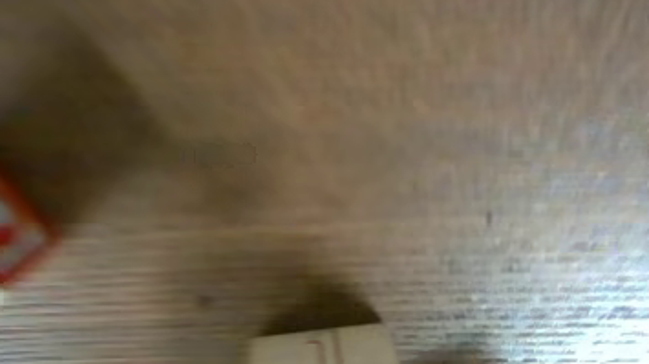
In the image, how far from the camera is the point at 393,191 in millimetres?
120

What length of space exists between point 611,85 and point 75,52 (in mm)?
102

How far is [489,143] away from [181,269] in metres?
0.067

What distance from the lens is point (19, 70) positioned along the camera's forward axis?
0.111 m

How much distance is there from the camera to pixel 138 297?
12.2 cm

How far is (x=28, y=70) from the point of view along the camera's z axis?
0.111 metres

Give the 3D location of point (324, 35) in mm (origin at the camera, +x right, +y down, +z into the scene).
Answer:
(0, -27, 112)

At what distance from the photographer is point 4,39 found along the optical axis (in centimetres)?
10.9

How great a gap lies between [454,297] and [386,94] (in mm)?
45

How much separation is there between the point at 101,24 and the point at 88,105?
0.015 meters

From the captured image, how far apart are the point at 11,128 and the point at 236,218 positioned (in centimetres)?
4.7

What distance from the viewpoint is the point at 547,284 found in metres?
0.126

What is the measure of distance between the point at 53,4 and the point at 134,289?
0.058 m

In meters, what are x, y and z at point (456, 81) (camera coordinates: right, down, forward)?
(0.025, -0.019, 0.115)

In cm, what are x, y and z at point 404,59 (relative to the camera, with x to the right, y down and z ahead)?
(1.5, -2.3, 11.4)

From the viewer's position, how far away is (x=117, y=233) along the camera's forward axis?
119 millimetres

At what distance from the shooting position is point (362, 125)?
0.116 m

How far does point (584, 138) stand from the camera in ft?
0.391
